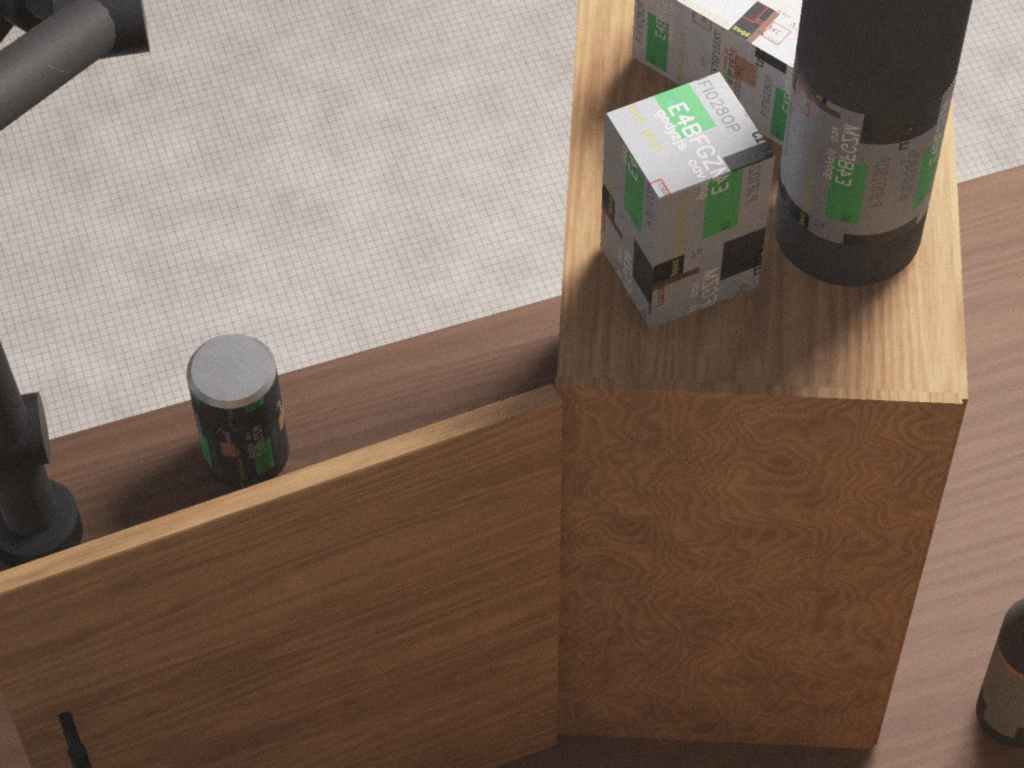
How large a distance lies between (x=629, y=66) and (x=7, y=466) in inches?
21.28

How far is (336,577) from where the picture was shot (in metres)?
1.479

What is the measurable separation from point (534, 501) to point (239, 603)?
18.6cm

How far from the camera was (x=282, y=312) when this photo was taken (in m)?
2.911

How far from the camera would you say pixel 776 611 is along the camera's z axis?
1.631 meters

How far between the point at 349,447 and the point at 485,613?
377 mm

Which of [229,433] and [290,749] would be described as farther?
[229,433]

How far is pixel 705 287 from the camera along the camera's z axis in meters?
1.435

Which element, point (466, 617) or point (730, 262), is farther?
point (466, 617)

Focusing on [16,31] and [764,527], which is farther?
[16,31]

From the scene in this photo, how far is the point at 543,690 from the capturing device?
171.4 cm

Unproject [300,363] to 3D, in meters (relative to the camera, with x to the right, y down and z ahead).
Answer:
(-0.242, -0.023, 2.871)

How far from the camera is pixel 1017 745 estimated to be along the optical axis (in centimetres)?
179.0

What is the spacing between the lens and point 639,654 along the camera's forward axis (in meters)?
1.692

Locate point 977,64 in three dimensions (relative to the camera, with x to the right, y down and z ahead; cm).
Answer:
(57.8, -39.7, 311.0)

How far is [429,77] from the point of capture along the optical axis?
3.105 meters

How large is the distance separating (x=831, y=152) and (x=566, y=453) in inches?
9.77
